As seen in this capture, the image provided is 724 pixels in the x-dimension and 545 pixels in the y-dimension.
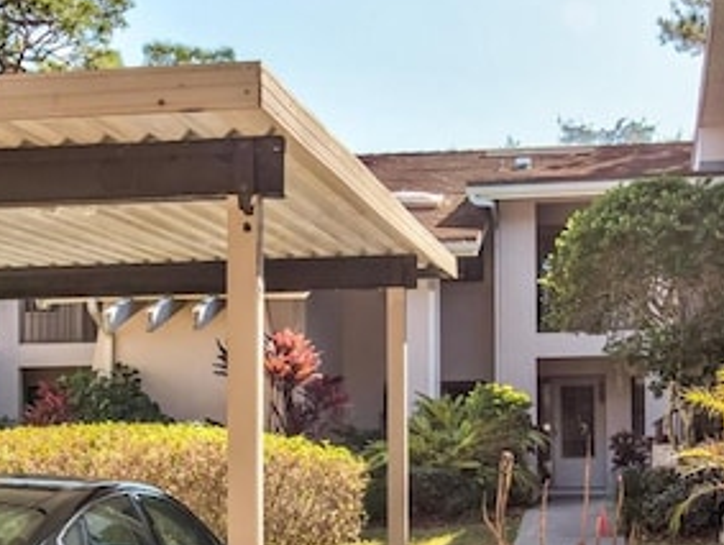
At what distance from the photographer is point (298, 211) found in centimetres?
781

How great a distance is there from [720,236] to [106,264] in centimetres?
874

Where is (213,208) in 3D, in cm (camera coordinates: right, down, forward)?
(-84, -36, 796)

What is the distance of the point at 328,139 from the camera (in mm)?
6377

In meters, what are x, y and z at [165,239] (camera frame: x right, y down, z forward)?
(-1.28, -0.21, 9.06)

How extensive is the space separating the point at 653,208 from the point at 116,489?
36.2 ft

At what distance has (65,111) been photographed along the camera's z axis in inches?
213

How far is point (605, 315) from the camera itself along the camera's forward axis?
1711 centimetres

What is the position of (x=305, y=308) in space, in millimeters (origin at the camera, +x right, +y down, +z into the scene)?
(-936, 597, 23142)

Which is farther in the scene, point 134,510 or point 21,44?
point 21,44

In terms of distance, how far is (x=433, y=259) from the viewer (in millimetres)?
9453

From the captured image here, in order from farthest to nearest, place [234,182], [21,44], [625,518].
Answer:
[21,44] > [625,518] > [234,182]

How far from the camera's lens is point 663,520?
14976mm

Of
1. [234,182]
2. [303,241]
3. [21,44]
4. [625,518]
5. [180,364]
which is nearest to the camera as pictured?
[234,182]

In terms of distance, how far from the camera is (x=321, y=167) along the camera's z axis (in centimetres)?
635

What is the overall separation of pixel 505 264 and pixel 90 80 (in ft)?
61.7

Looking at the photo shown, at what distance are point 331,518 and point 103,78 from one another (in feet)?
30.6

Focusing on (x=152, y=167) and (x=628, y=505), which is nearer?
(x=152, y=167)

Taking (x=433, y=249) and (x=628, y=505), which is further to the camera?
(x=628, y=505)

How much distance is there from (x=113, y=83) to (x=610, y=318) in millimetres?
12472

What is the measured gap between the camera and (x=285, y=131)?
570 centimetres

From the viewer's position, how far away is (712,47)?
73.1ft

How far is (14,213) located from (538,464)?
14.8 metres
